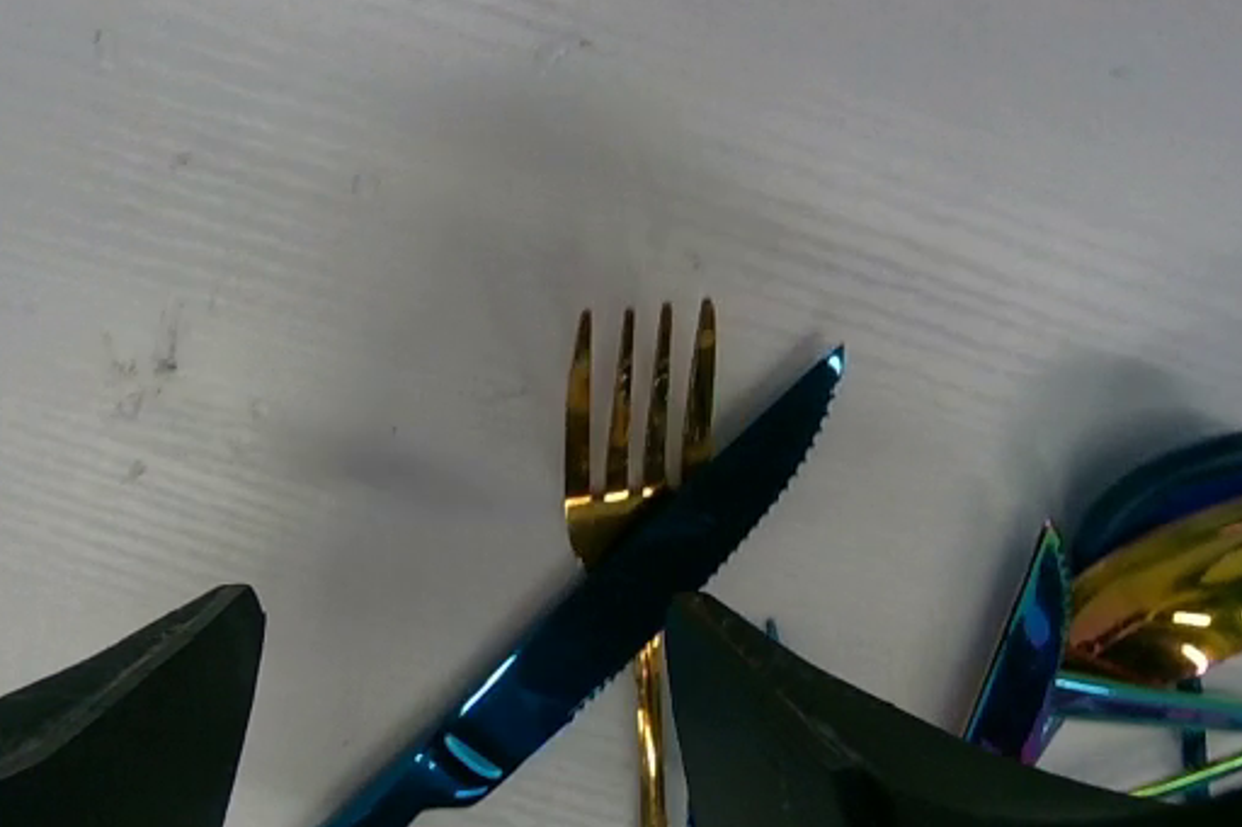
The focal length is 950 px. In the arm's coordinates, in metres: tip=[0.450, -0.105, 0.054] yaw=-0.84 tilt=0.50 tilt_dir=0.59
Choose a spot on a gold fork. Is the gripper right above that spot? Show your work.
Gold fork: pixel (610, 520)
Going straight down, the gripper lands at: (456, 526)
Error right in the image ≈ 0.029 m
Error up in the image ≈ 0.002 m
Image right, in the arm's axes = (cos(yaw), sin(yaw)) = (cos(-0.84), sin(-0.84)) = (0.667, -0.745)
Image up, in the arm's axes = (-sin(yaw), cos(yaw)) = (0.745, 0.667)
Move = error right × image right + error up × image up = 0.029 × (0.667, -0.745) + 0.002 × (0.745, 0.667) = (0.021, -0.020) m
Goal = tip + move = (0.450, -0.105) + (0.021, -0.020) = (0.471, -0.125) m
Length of the move = √(0.021² + (-0.020)²) = 0.029 m
Lined up (within 0.02 m)? 0.029 ≥ 0.02, so no
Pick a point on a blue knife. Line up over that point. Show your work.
Blue knife: pixel (556, 656)
Going straight down, the gripper lands at: (456, 526)
Error right in the image ≈ 0.019 m
Error up in the image ≈ -0.027 m
Image right, in the arm's axes = (cos(yaw), sin(yaw)) = (cos(-0.84), sin(-0.84)) = (0.667, -0.745)
Image up, in the arm's axes = (-sin(yaw), cos(yaw)) = (0.745, 0.667)
Move = error right × image right + error up × image up = 0.019 × (0.667, -0.745) + (-0.027) × (0.745, 0.667) = (-0.007, -0.032) m
Goal = tip + move = (0.450, -0.105) + (-0.007, -0.032) = (0.443, -0.137) m
Length of the move = √((-0.007)² + (-0.032)²) = 0.033 m
Lined up before the move (within 0.02 m)? 0.033 ≥ 0.02, so no
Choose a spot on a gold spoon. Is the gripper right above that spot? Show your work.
Gold spoon: pixel (1187, 571)
Going straight down, the gripper lands at: (456, 526)
Error right in the image ≈ 0.125 m
Error up in the image ≈ 0.000 m
Image right, in the arm's axes = (cos(yaw), sin(yaw)) = (cos(-0.84), sin(-0.84)) = (0.667, -0.745)
Image up, in the arm's axes = (-sin(yaw), cos(yaw)) = (0.745, 0.667)
Move = error right × image right + error up × image up = 0.125 × (0.667, -0.745) + 0.000 × (0.745, 0.667) = (0.083, -0.093) m
Goal = tip + move = (0.450, -0.105) + (0.083, -0.093) = (0.533, -0.198) m
Length of the move = √(0.083² + (-0.093)²) = 0.125 m
Lined up (within 0.02 m)? 0.125 ≥ 0.02, so no
